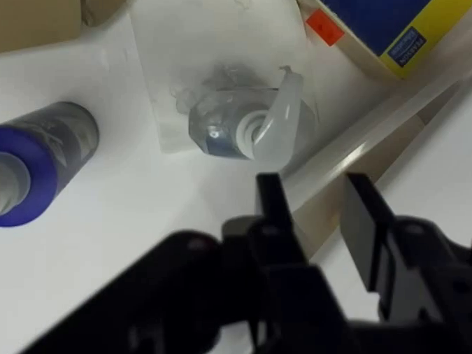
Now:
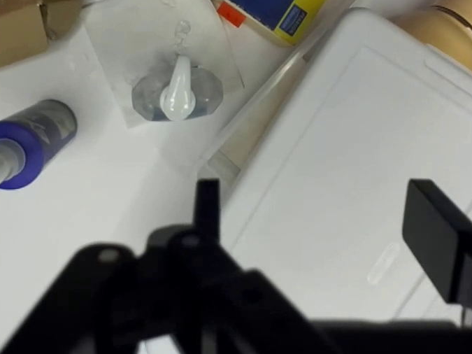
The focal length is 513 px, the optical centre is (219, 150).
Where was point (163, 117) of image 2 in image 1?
[231, 152]
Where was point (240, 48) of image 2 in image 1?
[322, 74]
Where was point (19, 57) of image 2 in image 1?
[41, 41]
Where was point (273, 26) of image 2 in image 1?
[379, 50]
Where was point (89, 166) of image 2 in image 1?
[106, 195]
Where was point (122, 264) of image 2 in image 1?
on the gripper
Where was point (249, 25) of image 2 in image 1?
[341, 46]
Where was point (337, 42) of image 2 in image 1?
out of view
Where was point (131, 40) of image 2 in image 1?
[187, 42]
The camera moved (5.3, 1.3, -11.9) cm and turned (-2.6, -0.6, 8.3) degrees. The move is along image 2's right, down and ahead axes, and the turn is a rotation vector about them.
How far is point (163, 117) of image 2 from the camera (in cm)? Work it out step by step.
Same point in image 1: (231, 152)
Lens distortion: small
With the camera's turn undone = (231, 152) rotated by (2.6, 0.6, -8.3) degrees = (235, 127)
Shift in x = 235 − 163 = 72 px
Pixels from centre = 235 − 219 = 16 px
Depth = (focal length × move right − pixels from centre × move ahead) / shift = (513 × 5.3 − 16 × (-11.9)) / 72 = (2718.9 − (-190.4)) / 72 = 2909.3 / 72 = 40.4 cm
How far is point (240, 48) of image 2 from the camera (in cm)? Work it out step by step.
Same point in image 1: (322, 74)
Lens distortion: small
With the camera's turn undone = (322, 74) rotated by (2.6, 0.6, -8.3) degrees = (315, 35)
Shift in x = 315 − 240 = 75 px
Pixels from centre = 315 − 219 = 96 px
Depth = (focal length × move right − pixels from centre × move ahead) / shift = (513 × 5.3 − 96 × (-11.9)) / 75 = (2718.9 − (-1142.4)) / 75 = 3861.3 / 75 = 51.5 cm
